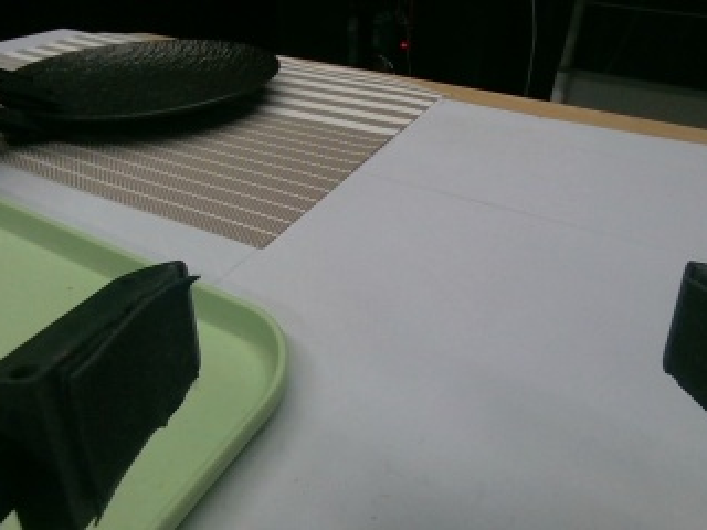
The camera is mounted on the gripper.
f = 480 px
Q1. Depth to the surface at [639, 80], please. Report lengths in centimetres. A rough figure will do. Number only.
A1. 139

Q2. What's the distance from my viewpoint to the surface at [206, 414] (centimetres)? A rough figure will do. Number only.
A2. 16

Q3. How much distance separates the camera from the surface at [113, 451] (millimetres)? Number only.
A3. 65

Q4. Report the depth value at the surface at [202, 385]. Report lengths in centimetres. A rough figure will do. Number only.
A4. 17

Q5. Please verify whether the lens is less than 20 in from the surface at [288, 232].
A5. Yes

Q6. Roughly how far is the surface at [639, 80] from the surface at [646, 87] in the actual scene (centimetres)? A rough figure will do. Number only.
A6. 3

